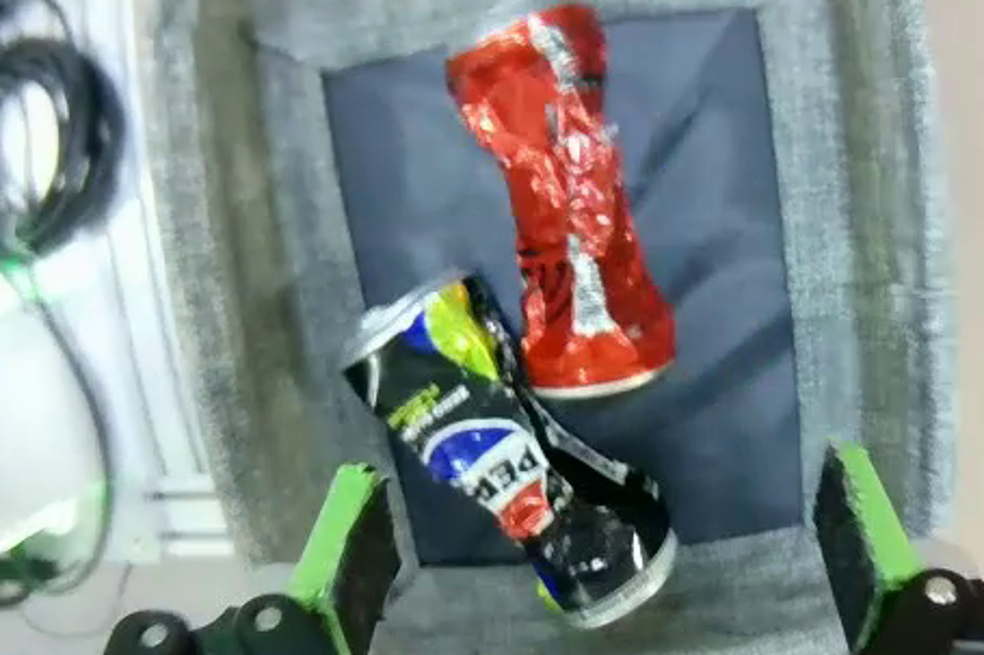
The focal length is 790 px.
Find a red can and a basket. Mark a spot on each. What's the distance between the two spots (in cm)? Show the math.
Red can: at (569, 195), depth: about 25.2 cm
Basket: at (215, 165), depth: about 23.0 cm
Difference across the image: about 11.3 cm
Depth difference = 25.2 - 23.0 = 2.2 cm
Straight-line distance = sqrt(difference across the image^2 + depth difference^2) = sqrt(11.3^2 + 2.2^2) = 11.5 cm
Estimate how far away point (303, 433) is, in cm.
28.5
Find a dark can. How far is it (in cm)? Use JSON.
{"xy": [517, 470], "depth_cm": 25.2}
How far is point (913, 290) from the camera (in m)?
0.22
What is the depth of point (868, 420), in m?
0.28
